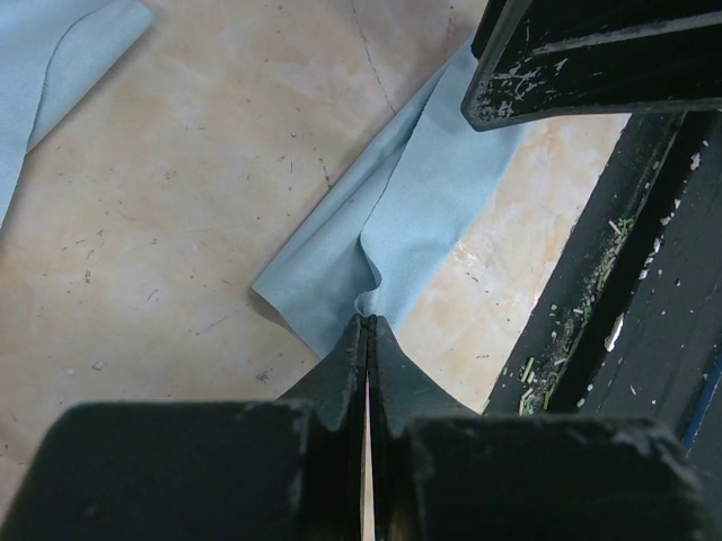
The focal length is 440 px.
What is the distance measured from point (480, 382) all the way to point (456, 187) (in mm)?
79

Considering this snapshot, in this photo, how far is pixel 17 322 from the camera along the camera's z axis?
0.437 ft

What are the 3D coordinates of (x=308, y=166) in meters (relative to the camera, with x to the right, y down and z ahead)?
(-0.021, -0.038, 0.159)

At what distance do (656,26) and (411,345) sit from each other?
0.398 feet

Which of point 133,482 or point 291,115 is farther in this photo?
point 291,115

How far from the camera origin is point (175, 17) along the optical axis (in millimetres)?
146

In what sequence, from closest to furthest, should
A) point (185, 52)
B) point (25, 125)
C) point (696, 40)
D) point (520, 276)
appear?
point (696, 40)
point (25, 125)
point (185, 52)
point (520, 276)

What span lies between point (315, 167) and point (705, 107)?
114 millimetres

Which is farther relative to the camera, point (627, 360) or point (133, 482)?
point (627, 360)

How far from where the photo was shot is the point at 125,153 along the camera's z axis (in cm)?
14.2

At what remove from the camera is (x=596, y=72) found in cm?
11.6

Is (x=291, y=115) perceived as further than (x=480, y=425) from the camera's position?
Yes

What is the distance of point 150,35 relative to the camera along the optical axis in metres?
0.144

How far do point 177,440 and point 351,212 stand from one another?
0.426ft

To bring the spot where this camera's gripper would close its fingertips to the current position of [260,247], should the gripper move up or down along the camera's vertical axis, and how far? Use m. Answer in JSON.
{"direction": "up", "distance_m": 0.027}

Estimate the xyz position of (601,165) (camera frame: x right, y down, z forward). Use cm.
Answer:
(10.6, -4.8, 19.7)

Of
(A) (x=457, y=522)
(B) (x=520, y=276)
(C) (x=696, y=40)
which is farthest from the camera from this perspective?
(B) (x=520, y=276)

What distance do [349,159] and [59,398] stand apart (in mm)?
124

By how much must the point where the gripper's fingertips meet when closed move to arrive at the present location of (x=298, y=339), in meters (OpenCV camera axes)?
(-0.026, 0.006, 0.009)

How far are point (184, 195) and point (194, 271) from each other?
0.026 meters

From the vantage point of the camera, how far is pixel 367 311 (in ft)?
0.498

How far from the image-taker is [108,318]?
0.141 metres

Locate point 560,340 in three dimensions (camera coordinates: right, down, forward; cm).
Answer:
(9.2, 3.3, 20.9)

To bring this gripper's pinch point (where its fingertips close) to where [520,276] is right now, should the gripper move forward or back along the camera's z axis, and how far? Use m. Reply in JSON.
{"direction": "forward", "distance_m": 0.036}

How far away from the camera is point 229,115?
15.1cm

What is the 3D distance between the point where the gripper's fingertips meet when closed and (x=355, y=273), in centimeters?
2.2

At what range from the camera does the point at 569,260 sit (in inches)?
8.33
